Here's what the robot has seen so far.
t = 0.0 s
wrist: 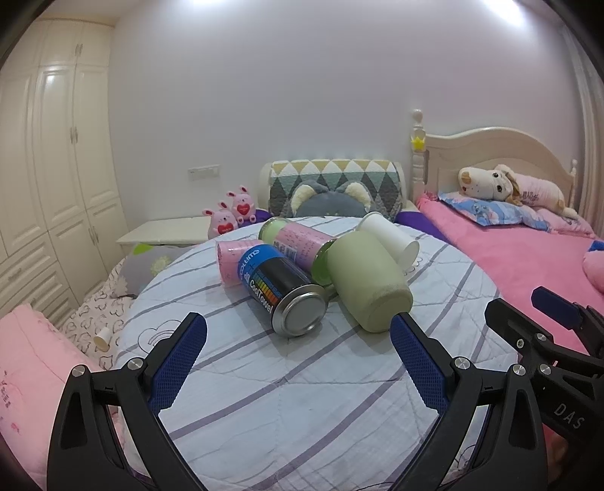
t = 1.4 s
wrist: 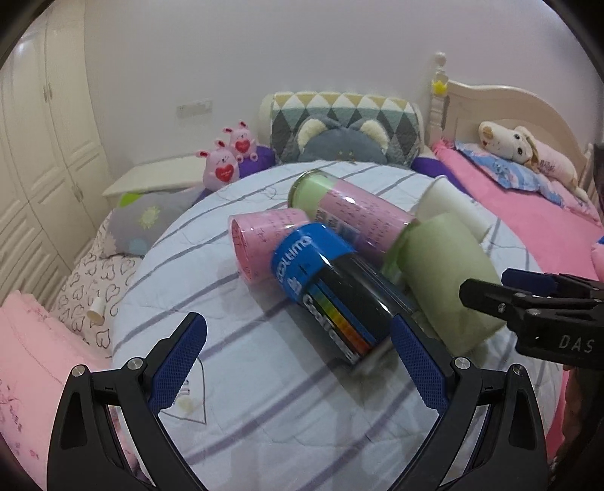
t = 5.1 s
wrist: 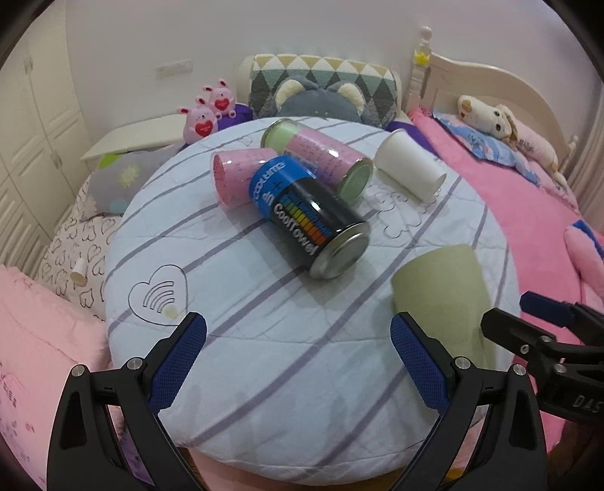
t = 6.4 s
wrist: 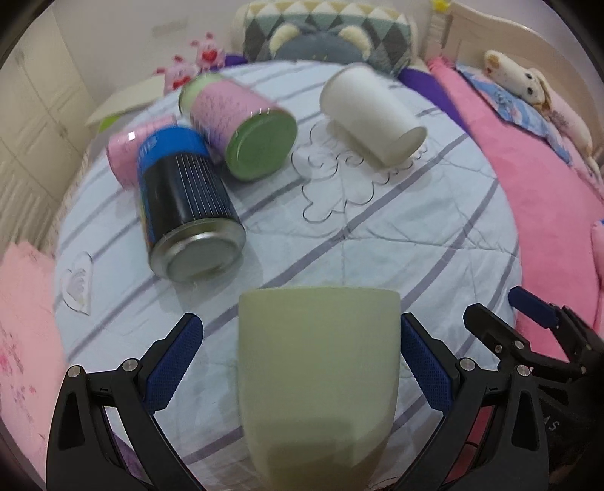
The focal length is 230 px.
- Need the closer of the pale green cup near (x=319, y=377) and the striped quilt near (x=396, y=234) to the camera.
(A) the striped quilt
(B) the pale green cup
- (B)
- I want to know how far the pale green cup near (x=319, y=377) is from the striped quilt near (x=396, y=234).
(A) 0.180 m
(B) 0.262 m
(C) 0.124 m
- (C)
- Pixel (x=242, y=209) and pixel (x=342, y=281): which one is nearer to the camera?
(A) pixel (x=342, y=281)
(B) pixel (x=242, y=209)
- (A)
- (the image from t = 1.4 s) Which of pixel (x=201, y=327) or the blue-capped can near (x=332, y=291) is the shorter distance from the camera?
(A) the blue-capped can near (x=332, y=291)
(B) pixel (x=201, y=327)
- (B)
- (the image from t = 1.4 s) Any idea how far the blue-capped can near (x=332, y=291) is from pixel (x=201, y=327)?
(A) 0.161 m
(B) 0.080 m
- (B)
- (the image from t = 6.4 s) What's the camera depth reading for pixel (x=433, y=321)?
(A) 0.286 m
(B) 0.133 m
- (B)
